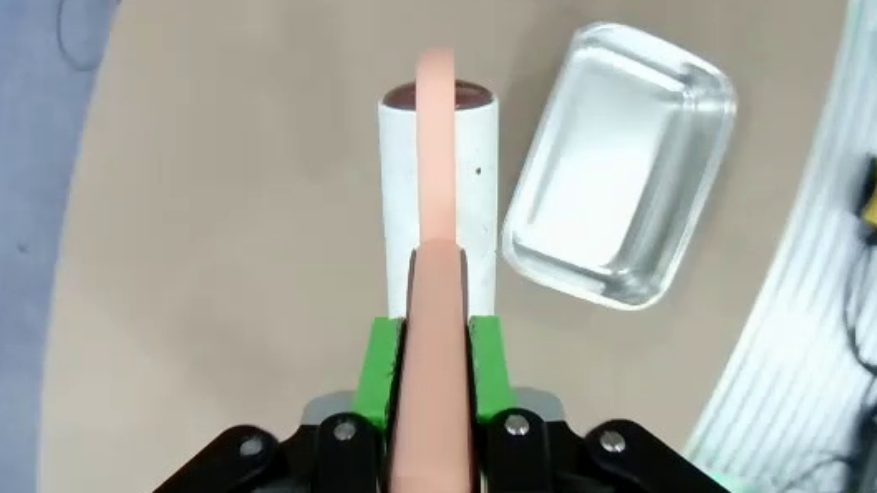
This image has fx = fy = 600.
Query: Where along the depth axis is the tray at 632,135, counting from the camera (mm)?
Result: 448 millimeters
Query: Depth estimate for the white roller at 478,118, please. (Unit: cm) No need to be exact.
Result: 19 centimeters
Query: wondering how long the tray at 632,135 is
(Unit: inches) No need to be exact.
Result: 7 inches
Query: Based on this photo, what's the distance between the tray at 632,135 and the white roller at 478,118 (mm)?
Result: 297 millimeters
